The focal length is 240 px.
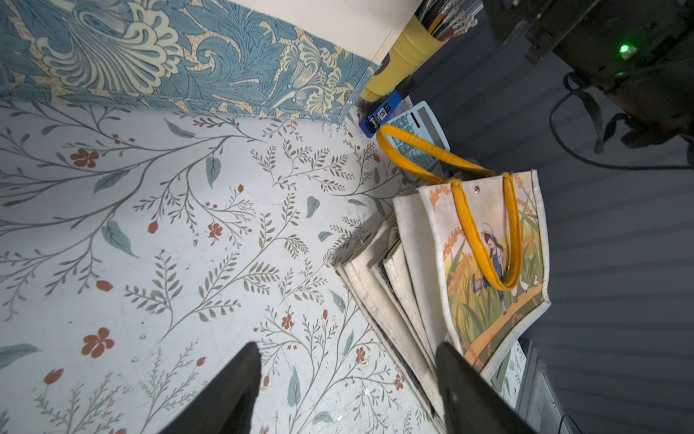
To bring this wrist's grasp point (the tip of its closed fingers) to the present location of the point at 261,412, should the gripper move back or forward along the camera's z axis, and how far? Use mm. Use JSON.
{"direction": "forward", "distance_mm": 124}

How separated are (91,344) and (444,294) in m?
0.324

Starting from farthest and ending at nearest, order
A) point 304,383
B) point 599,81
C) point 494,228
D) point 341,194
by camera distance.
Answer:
point 494,228 → point 341,194 → point 304,383 → point 599,81

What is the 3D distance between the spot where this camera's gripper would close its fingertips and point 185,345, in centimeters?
17.6

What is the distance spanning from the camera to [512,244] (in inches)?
16.19

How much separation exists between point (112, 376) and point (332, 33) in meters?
0.349

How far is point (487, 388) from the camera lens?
0.070 m

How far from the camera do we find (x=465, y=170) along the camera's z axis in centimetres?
44.1

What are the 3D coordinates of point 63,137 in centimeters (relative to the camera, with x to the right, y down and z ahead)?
(-22.1, -5.8, 18.9)

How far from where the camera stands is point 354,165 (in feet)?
1.278

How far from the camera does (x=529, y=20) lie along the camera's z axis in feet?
0.559

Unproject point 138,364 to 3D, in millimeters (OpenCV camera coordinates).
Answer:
(-155, 103, 180)

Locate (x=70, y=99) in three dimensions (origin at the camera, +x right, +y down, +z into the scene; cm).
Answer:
(-22.2, -8.8, 19.5)

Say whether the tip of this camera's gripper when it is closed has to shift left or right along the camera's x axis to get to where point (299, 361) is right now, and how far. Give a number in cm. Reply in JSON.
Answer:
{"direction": "left", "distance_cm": 5.0}

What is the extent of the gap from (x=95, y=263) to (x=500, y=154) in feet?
2.182

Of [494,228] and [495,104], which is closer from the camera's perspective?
[494,228]

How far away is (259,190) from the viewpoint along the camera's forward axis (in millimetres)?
278

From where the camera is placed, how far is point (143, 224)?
20.4 cm

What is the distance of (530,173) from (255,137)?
0.472 metres

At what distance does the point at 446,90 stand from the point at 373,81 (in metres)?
0.297

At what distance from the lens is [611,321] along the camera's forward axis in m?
0.498

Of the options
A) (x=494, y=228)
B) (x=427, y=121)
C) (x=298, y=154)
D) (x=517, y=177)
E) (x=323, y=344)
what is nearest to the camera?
(x=323, y=344)

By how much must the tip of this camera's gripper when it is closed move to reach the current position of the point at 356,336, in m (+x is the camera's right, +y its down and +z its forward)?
(0.012, 0.090, 0.209)

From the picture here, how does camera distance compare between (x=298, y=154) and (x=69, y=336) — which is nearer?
(x=69, y=336)

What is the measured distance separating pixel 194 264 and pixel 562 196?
0.642 metres

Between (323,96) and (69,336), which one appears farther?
(323,96)

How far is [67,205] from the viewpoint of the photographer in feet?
0.590
